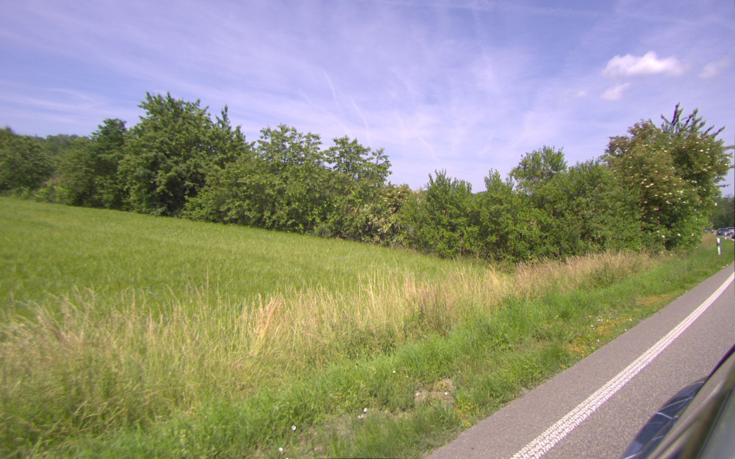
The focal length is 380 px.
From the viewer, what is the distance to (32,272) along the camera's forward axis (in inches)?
361

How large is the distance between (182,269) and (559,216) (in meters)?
16.5

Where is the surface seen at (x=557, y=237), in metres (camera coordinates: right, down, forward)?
(8.95, 0.54, 17.45)

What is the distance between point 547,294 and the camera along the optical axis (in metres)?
9.10

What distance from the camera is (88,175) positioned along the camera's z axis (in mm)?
29580

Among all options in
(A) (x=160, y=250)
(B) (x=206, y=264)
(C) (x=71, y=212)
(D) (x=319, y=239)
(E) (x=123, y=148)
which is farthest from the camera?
(E) (x=123, y=148)

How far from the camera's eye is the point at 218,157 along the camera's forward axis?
1136 inches

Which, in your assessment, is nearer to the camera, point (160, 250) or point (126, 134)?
point (160, 250)

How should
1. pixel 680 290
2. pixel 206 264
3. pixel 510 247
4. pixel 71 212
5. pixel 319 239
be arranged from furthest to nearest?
pixel 71 212
pixel 319 239
pixel 510 247
pixel 206 264
pixel 680 290

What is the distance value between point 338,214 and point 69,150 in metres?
24.3

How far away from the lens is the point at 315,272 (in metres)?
12.0

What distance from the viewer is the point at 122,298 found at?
808cm

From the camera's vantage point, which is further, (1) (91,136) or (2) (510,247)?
(1) (91,136)

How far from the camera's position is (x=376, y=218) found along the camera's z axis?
20.9 metres

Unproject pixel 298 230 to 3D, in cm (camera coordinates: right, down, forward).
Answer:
(-385, 29, 2297)

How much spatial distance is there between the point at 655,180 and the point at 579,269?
11.2m

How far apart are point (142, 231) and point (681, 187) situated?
2678 centimetres

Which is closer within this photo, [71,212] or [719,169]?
[719,169]

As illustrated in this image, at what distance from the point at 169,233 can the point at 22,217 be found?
10.9 m

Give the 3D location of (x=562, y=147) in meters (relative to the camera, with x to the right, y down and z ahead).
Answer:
(9.99, -3.73, 19.04)

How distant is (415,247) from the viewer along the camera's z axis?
21.2 m

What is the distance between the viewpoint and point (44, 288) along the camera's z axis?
26.1 ft

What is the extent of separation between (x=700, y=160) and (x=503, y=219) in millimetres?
11311
